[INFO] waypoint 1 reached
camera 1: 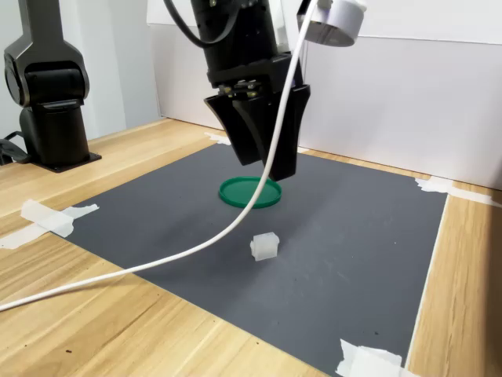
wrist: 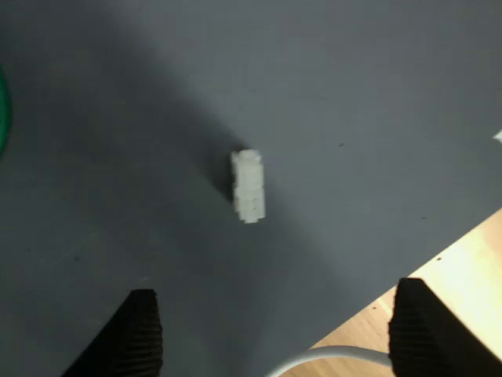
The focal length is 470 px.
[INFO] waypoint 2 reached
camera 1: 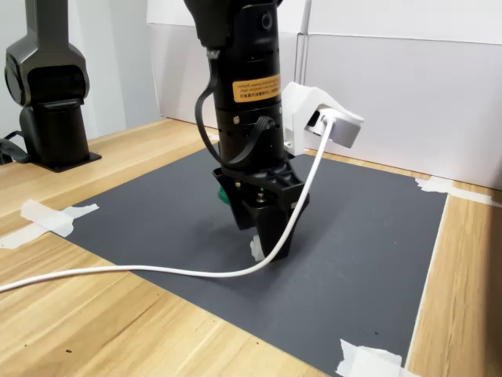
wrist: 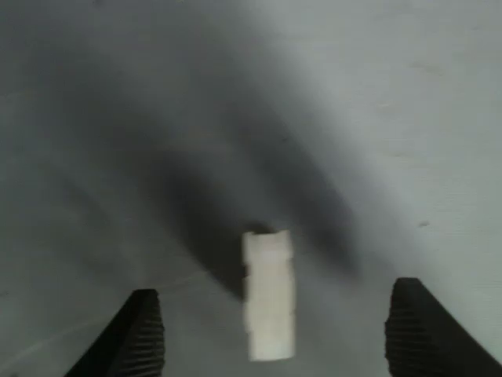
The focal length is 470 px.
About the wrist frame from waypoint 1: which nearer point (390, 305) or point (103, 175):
Point (103, 175)
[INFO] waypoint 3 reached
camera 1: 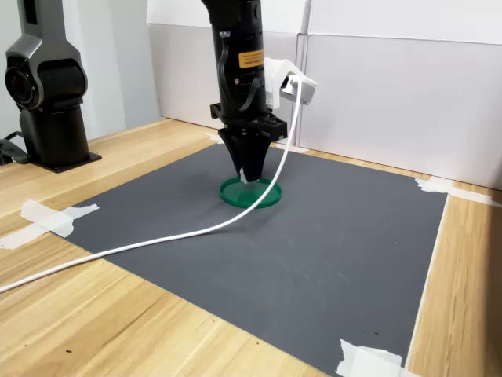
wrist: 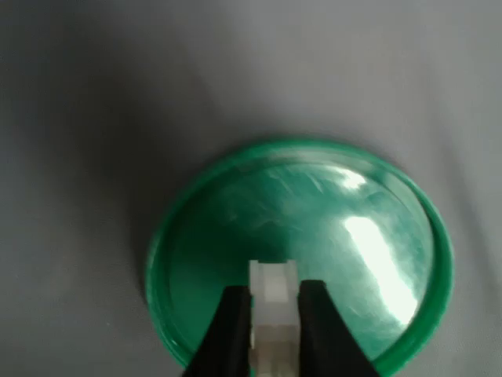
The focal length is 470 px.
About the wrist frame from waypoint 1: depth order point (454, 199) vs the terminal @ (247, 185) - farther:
Point (454, 199)
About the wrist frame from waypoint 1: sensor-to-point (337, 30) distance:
0.210 m
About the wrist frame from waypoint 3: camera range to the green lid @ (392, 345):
0.153 m
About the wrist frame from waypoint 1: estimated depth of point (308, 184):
0.228 m
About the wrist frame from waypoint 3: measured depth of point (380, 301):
0.147 m
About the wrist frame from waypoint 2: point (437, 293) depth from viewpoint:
0.150 m
